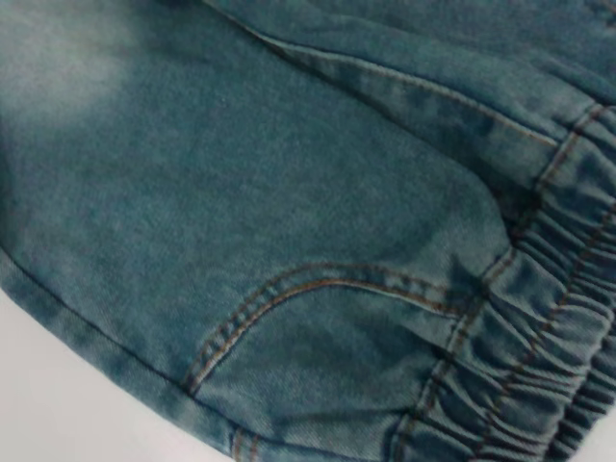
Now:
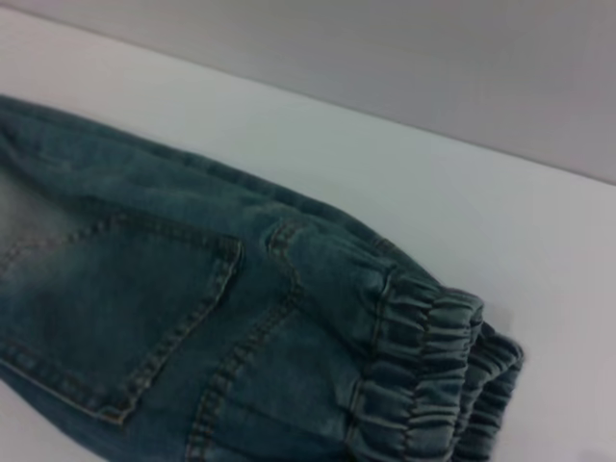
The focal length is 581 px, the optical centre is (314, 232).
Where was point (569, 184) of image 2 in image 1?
out of view
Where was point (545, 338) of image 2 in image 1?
out of view
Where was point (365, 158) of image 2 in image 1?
out of view
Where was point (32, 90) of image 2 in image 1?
out of view
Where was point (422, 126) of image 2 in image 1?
out of view
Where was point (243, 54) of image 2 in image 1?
out of view
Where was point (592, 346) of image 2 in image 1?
out of view
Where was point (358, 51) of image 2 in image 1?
out of view
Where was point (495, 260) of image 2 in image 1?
out of view
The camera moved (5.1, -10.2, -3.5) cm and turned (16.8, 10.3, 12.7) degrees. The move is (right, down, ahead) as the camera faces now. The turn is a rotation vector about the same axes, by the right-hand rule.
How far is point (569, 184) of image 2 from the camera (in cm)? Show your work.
Match in image 1: out of view, so can't triangulate
Depth: about 35.0 cm
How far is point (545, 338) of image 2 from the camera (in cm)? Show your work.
Match in image 1: out of view, so can't triangulate
Depth: about 30.4 cm
